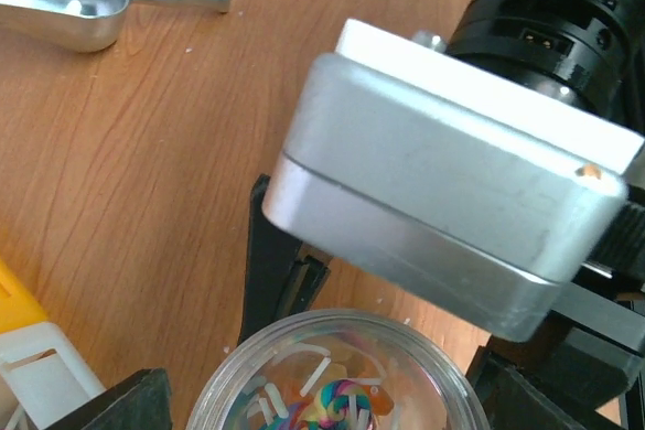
Please give the horizontal and the vertical move that line up the jaws with the silver metal scoop at (75, 12). A rough figure will do. Reply in plain English.
166 mm to the left and 90 mm up.

How far past the fingertips, in the pointing direction, is the silver metal scoop at (75, 12)? A rough figure will do. Reply in plain English.
Roughly 237 mm.

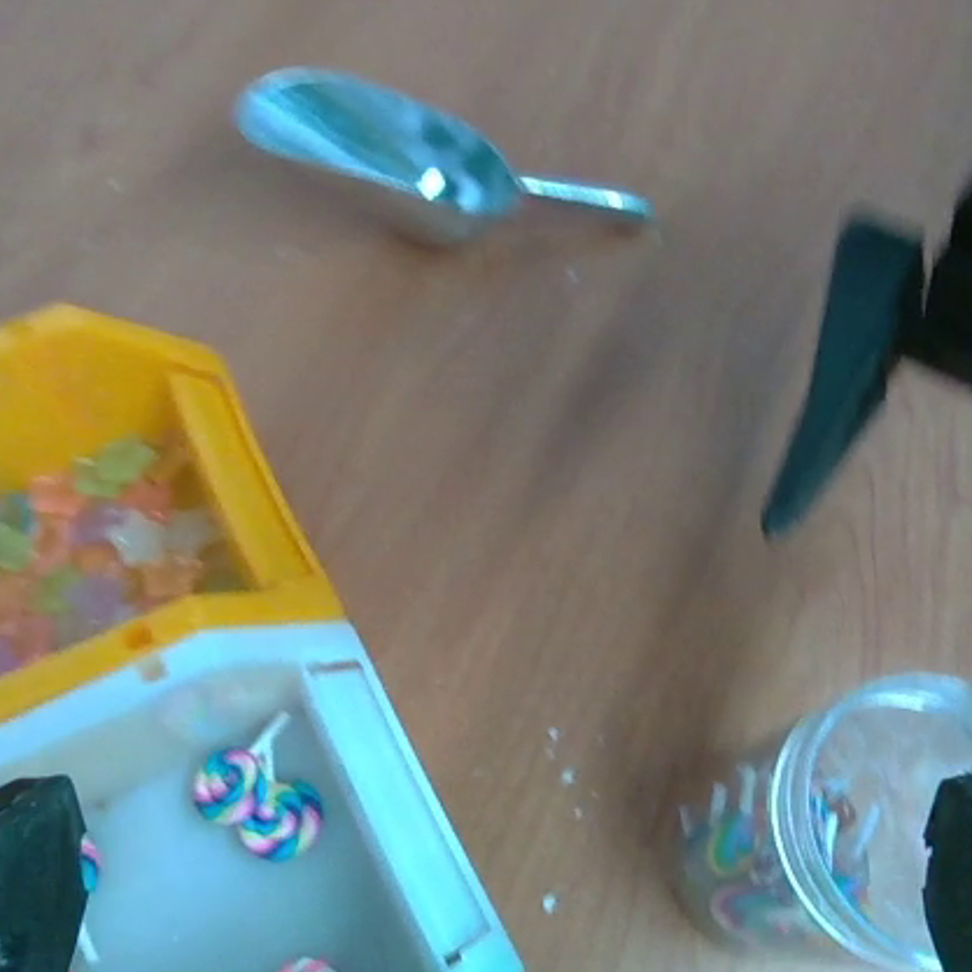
Please give the horizontal and the vertical move that line up the jaws with the silver metal scoop at (437, 178). A rough figure will do. Reply in plain English.
29 mm to the left and 35 mm up.

How far past the fingertips, in the pointing direction, is the silver metal scoop at (437, 178)? A rough figure will do. Reply in plain English.
Roughly 349 mm.

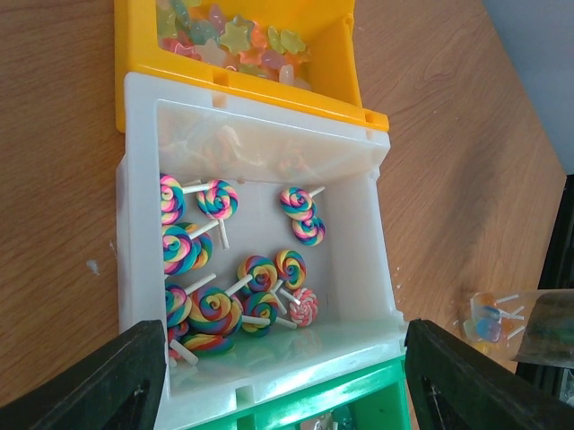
Please give the horizontal and the vertical move that line up the jaws with the white bin at (188, 132). A rough figure will do. Reply in plain English.
43 mm to the left and 41 mm up.

How far past the fingertips, in the pointing direction, is the white bin at (188, 132)? A rough figure will do. Reply in plain English.
Roughly 81 mm.

